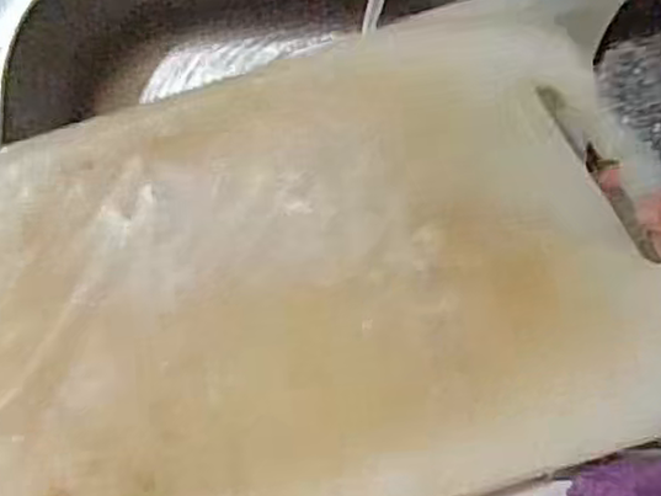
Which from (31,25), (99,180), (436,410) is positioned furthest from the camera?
(31,25)

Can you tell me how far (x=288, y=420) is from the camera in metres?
0.37

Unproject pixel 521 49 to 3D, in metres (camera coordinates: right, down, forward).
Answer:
(0.108, -0.114, 0.499)

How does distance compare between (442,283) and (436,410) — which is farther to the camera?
(442,283)

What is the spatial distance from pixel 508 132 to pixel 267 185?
0.13 meters

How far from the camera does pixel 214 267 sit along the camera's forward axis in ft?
1.40

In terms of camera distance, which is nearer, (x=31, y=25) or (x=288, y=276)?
(x=288, y=276)

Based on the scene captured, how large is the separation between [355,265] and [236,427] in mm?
104

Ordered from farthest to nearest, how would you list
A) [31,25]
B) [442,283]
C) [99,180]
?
[31,25] > [99,180] > [442,283]

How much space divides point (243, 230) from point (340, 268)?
57 mm

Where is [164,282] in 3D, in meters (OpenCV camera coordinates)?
(-0.086, 0.018, 0.423)

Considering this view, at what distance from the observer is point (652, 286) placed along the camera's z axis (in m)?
0.40

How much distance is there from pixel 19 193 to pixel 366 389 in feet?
0.76

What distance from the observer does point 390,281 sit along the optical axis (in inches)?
16.35

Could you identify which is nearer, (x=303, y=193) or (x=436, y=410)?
(x=436, y=410)

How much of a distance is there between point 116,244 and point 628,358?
0.844ft

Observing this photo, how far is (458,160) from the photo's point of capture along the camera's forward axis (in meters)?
0.45

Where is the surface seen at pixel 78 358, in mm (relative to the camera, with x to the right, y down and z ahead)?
(-124, 54, 397)

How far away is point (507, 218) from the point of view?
431 mm

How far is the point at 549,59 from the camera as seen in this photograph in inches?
19.44

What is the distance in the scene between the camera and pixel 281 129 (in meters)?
0.47

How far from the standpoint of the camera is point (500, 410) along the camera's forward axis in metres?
0.37

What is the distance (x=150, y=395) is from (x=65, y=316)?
7.2 cm
